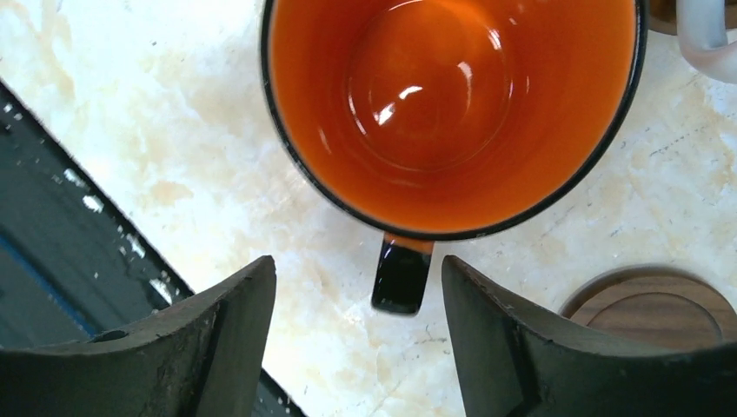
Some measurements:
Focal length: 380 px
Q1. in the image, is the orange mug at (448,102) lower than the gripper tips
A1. No.

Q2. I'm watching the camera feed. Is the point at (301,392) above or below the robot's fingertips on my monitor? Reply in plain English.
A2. The point at (301,392) appears below the robot's fingertips in the photo.

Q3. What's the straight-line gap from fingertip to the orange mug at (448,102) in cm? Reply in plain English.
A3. 8.2 cm from the fingertips.

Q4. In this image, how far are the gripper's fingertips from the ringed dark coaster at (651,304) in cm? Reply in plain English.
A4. About 14.9 cm from the ringed dark coaster at (651,304).

